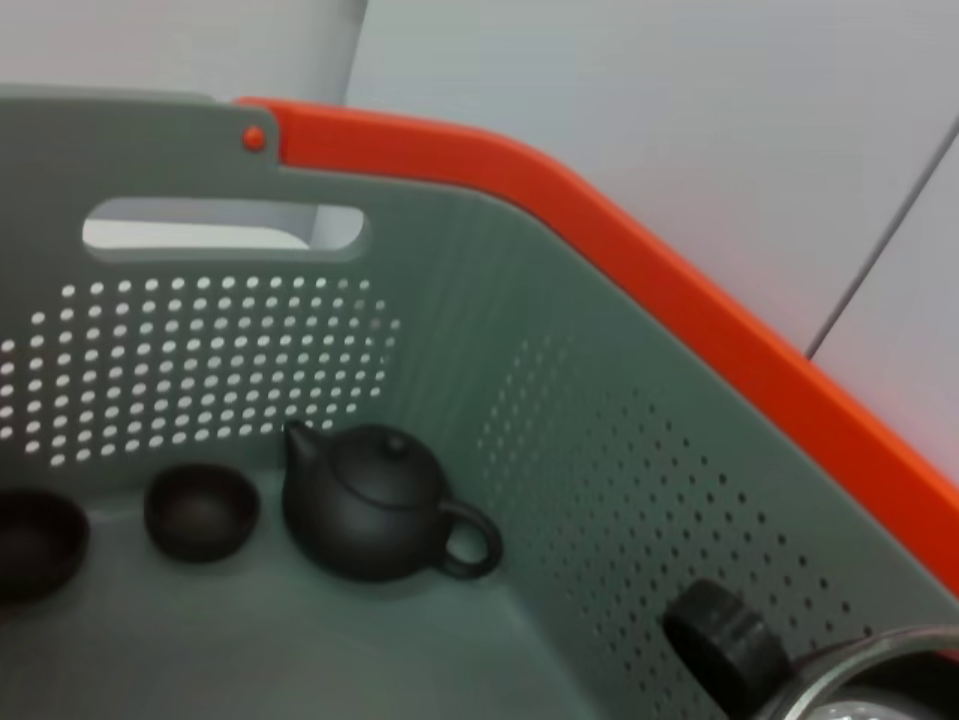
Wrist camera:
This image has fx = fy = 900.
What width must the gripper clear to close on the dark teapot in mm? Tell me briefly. A gripper closing on the dark teapot needs an opening of about 80 mm.
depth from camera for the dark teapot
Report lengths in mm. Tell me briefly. The camera sees the dark teapot at a depth of 394 mm.
